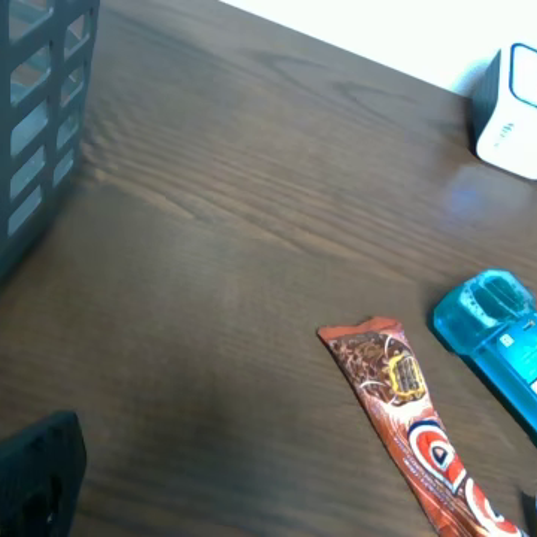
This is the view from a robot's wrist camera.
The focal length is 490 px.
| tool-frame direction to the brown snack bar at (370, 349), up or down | down |
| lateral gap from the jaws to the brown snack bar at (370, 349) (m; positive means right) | 0.033 |
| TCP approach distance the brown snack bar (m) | 0.149 |
